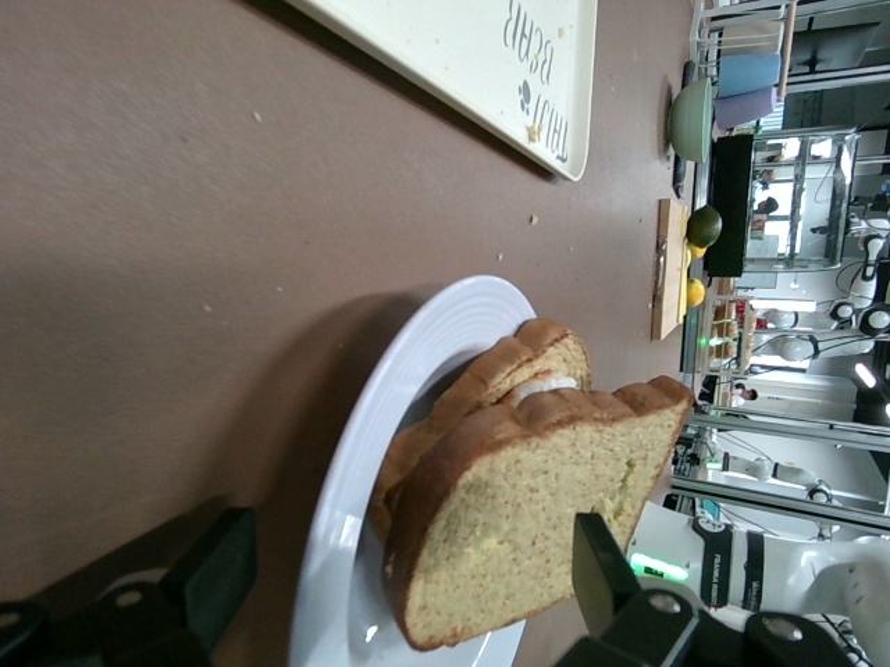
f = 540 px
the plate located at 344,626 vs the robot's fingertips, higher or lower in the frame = lower
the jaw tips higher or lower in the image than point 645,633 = higher
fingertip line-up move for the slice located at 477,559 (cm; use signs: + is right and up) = [+2, -2]
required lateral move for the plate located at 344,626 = left
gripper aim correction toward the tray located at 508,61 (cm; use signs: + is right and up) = [+4, +21]
